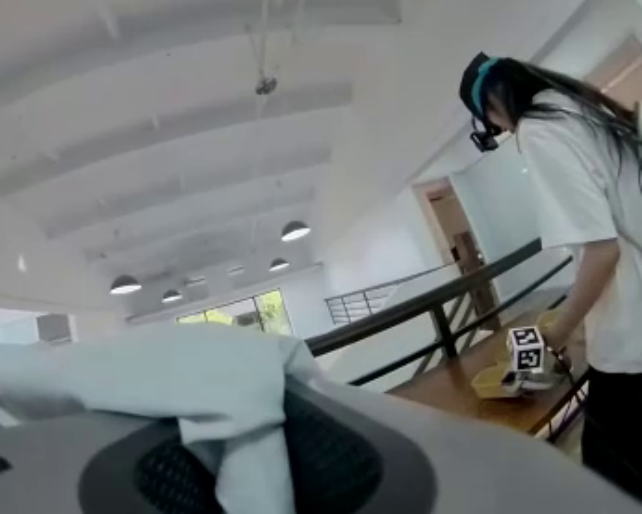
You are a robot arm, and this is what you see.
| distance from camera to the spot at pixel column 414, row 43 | 2.62 metres. |
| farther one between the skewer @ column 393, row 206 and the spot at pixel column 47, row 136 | Not in view. |
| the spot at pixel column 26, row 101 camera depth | 1.50 metres. |
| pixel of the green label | No green label in view. |
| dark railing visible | Yes. |
